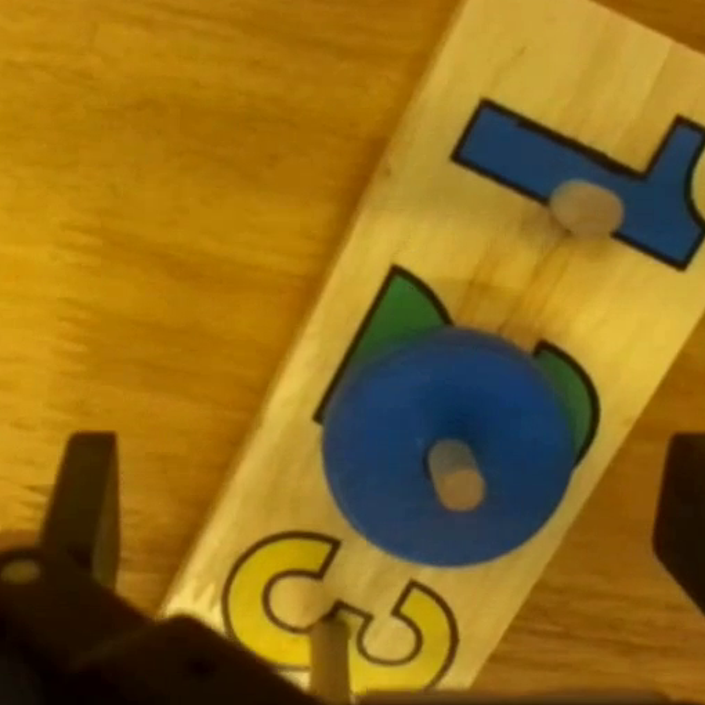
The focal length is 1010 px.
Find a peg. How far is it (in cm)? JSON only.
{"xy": [455, 477], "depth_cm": 14.9}
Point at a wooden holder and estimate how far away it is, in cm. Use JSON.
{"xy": [600, 54], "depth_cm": 15.0}
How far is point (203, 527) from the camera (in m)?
0.181
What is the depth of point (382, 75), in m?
0.159
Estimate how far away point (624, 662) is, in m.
0.184
